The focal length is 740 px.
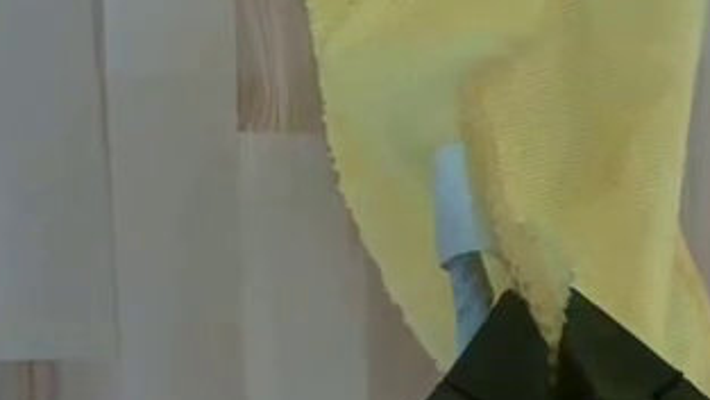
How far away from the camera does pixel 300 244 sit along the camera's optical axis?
0.27 metres

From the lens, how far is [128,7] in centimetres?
26.1

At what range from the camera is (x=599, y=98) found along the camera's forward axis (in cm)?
24.9

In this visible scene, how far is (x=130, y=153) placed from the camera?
0.27 meters

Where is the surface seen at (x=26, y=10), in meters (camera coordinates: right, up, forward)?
(-0.109, 0.064, 0.262)

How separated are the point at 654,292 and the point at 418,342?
0.09 metres

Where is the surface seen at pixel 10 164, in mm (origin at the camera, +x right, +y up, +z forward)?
(-116, 12, 269)

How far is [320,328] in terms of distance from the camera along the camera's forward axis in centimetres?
27.2

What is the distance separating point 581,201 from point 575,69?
0.05 m

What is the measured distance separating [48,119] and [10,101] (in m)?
0.01

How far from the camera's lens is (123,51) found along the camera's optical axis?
0.863ft

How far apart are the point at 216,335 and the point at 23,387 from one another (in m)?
0.07

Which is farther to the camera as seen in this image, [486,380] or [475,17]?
[475,17]

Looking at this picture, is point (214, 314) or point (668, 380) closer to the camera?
point (668, 380)

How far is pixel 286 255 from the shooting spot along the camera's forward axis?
26.9 centimetres

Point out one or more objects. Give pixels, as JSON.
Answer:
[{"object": "towel", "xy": [522, 264]}]

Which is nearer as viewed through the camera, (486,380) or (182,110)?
(486,380)

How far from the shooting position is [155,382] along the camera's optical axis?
27.6cm
